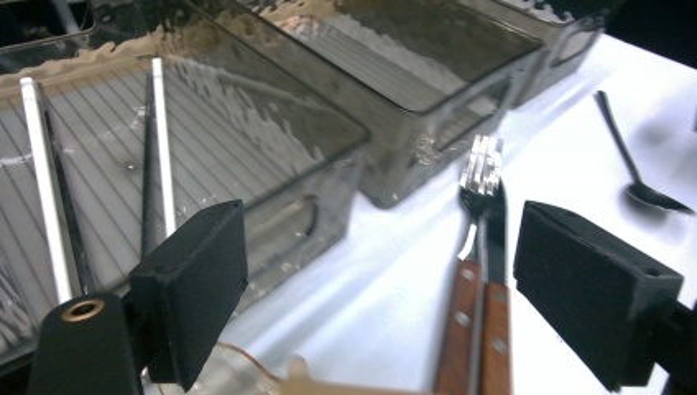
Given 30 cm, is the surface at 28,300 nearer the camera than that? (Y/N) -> Y.
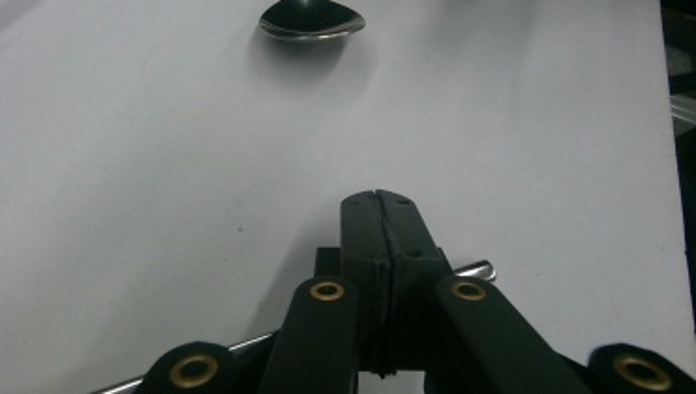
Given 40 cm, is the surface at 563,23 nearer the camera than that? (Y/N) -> Y.
